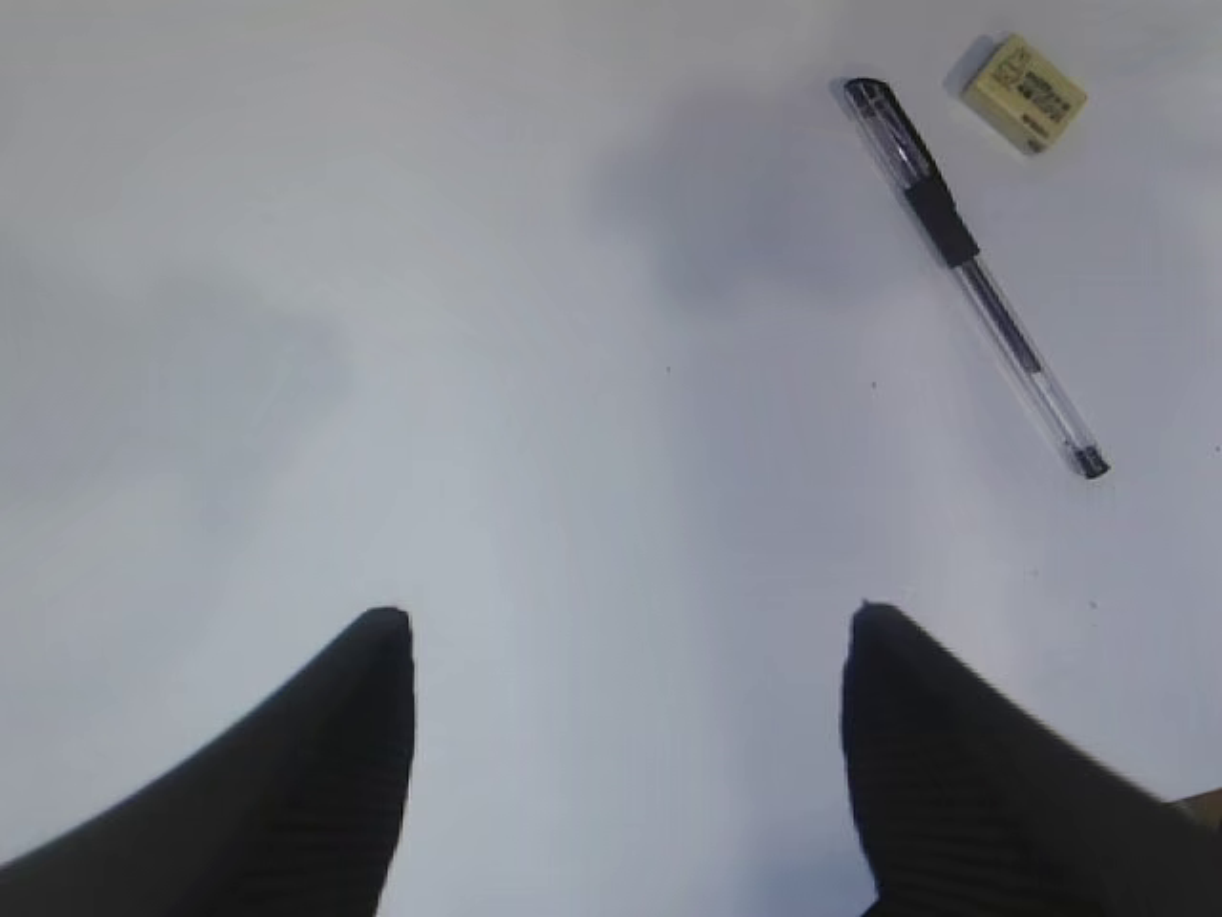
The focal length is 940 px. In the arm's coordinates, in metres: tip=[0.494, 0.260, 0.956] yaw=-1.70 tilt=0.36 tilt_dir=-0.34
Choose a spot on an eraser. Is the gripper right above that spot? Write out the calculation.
Eraser: pixel (1026, 92)
Spot straight below the gripper: (576, 517)
Offset right in the image: about 0.140 m
Offset up in the image: about 0.135 m
Image right, in the arm's axes = (cos(yaw), sin(yaw)) = (cos(-1.70), sin(-1.70)) = (-0.129, -0.992)
Image up, in the arm's axes = (-sin(yaw), cos(yaw)) = (0.992, -0.129)
Move = offset right * image right + offset up * image up = 0.140 * (-0.129, -0.992) + 0.135 * (0.992, -0.129) = (0.116, -0.156) m
New position = tip + move = (0.494, 0.260) + (0.116, -0.156) = (0.610, 0.104) m
Distance to move = sqrt(0.116^2 + (-0.156)^2) = 0.194 m
Lined up (within 0.02 m)? 0.194 >= 0.02, so no
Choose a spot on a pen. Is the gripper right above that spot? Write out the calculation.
Pen: pixel (974, 277)
Spot straight below the gripper: (576, 517)
Offset right in the image: about 0.129 m
Offset up in the image: about 0.078 m
Image right, in the arm's axes = (cos(yaw), sin(yaw)) = (cos(-1.70), sin(-1.70)) = (-0.129, -0.992)
Image up, in the arm's axes = (-sin(yaw), cos(yaw)) = (0.992, -0.129)
Move = offset right * image right + offset up * image up = 0.129 * (-0.129, -0.992) + 0.078 * (0.992, -0.129) = (0.061, -0.138) m
New position = tip + move = (0.494, 0.260) + (0.061, -0.138) = (0.555, 0.122) m
Distance to move = sqrt(0.061^2 + (-0.138)^2) = 0.151 m
Lined up (within 0.02 m)? 0.151 >= 0.02, so no
